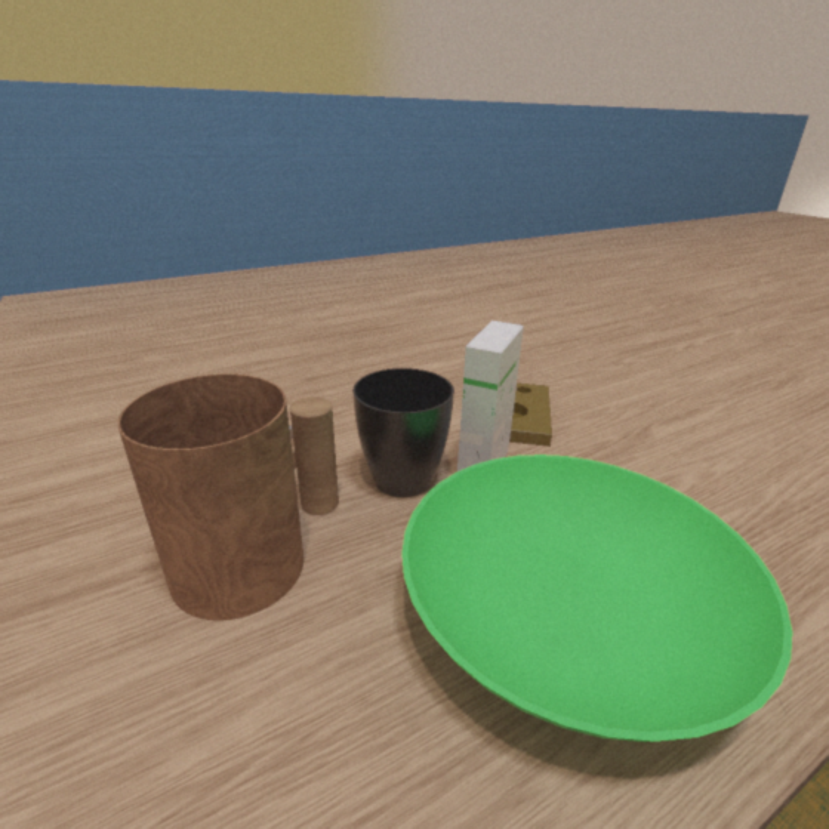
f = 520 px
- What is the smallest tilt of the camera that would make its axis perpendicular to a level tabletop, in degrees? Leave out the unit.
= 61
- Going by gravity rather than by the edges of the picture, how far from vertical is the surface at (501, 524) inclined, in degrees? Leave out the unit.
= 58
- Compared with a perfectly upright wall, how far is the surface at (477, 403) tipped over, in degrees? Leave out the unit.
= 0
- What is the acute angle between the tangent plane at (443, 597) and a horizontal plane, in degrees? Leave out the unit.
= 39
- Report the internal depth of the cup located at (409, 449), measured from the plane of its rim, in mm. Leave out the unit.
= 69
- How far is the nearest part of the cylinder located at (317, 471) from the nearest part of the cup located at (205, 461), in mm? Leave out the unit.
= 18
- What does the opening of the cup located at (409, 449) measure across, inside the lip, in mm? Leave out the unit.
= 62
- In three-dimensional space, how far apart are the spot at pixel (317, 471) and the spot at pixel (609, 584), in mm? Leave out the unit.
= 178
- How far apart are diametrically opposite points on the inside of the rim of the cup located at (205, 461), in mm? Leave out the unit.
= 72
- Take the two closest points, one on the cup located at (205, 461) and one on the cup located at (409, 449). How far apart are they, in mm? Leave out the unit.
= 55
